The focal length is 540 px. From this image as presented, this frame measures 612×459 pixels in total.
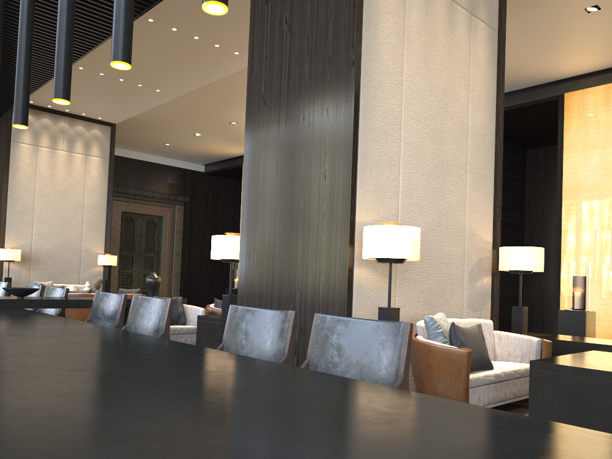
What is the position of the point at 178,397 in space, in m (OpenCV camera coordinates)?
(-0.26, 0.34, 1.10)

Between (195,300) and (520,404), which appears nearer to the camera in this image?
(520,404)

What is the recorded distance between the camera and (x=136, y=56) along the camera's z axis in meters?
8.27

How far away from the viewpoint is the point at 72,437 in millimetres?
801

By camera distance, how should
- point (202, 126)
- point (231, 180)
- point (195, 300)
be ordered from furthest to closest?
1. point (231, 180)
2. point (195, 300)
3. point (202, 126)

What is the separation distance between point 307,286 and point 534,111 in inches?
297

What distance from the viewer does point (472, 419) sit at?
3.28 feet

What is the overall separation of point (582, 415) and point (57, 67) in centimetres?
311

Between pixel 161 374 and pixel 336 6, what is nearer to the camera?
pixel 161 374

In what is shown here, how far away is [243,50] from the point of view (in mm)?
7873

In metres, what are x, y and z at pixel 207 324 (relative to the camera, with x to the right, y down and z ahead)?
(-1.07, 1.03, 5.84)

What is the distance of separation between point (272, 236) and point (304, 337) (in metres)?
0.86

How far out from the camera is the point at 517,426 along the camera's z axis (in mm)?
968

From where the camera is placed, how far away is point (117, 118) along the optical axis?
37.9 feet

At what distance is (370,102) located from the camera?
3.96m

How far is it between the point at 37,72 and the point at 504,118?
26.4ft

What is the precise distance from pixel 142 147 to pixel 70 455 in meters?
15.0

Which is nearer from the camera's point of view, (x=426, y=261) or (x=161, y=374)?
(x=161, y=374)

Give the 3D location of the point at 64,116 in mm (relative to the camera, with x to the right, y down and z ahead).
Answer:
(-4916, -2294, 11236)

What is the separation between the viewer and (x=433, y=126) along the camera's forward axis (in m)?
4.49

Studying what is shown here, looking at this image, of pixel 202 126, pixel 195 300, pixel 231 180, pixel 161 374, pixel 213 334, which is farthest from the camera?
pixel 231 180

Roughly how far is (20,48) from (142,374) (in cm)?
181

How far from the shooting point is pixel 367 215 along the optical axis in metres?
3.89
